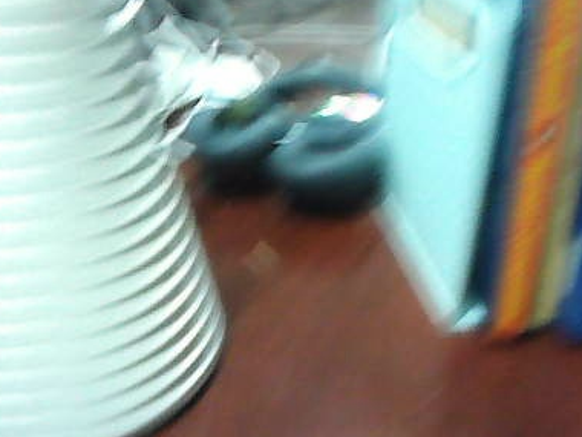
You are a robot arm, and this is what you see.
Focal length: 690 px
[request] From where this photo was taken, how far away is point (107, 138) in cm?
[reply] 29.0
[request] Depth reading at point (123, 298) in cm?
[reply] 30.1
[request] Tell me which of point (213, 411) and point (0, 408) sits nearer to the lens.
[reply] point (0, 408)
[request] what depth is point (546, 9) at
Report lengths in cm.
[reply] 30.8
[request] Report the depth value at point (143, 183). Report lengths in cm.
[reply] 30.8
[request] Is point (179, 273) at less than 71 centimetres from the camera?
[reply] Yes
